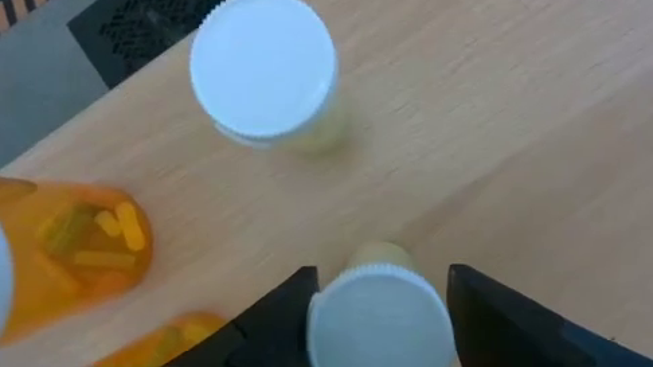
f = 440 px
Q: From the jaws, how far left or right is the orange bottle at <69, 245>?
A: I'd say 7.9 centimetres left.
